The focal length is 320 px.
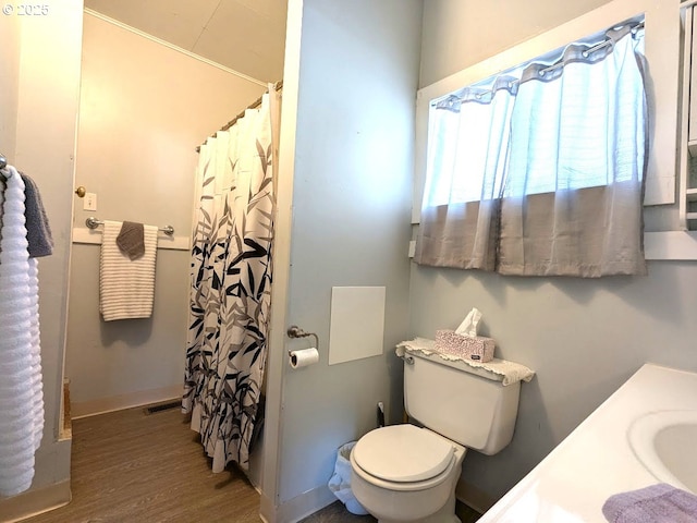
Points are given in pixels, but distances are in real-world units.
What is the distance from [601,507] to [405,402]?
3.81 ft

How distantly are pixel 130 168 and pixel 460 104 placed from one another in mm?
2179

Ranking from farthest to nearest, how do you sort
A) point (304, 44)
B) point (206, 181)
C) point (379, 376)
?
point (206, 181) → point (379, 376) → point (304, 44)

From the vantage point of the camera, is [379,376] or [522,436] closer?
[522,436]

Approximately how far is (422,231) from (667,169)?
0.91 m

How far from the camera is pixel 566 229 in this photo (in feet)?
3.94

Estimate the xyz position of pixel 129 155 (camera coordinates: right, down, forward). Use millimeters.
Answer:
(-1528, -739, 2199)

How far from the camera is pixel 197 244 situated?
6.75 feet

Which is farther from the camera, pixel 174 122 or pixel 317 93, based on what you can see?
pixel 174 122

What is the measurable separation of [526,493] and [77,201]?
2.63 m

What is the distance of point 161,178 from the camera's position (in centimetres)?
234

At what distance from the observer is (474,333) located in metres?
1.39

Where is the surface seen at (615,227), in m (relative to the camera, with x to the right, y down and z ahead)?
(0.91, -0.12, 1.07)

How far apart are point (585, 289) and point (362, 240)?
3.00ft

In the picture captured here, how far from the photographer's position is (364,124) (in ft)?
4.97

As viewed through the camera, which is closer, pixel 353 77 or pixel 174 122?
pixel 353 77

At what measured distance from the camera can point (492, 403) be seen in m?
1.22

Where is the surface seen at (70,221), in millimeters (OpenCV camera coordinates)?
(-1194, -171, 1355)

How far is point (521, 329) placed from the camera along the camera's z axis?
4.37 ft

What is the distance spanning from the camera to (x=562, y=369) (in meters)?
1.22

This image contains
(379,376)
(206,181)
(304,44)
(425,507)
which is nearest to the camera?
(425,507)

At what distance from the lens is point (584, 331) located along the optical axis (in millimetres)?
1181

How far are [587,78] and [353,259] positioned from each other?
3.75 ft
